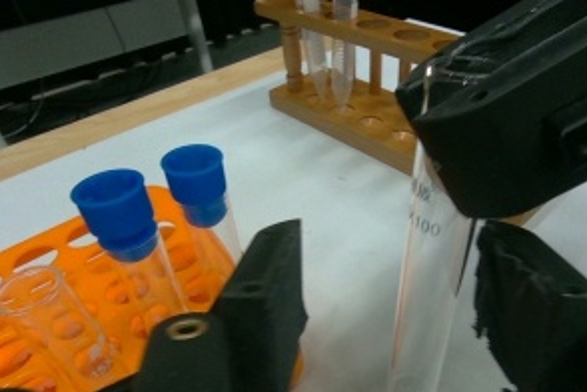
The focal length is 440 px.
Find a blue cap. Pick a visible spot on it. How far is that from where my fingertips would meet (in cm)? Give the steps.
Where the fingertips would meet: at (388, 269), depth ~ 11.4 cm
Blue cap: at (108, 195), depth ~ 10.3 cm
Ahead = object depth - fingertip depth = 10.3 - 11.4 = -1.1 cm
Right of the fingertips ~ -6.8 cm
Down from the fingertips ~ -1.8 cm
Total distance = sqrt(ahead**2 + right**2 + down**2) = sqrt((-1.1)**2 + (-6.8)**2 + (-1.8)**2) = 7.1 cm
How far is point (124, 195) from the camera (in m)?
0.100
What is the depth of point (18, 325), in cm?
10.4
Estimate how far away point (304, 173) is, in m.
0.309
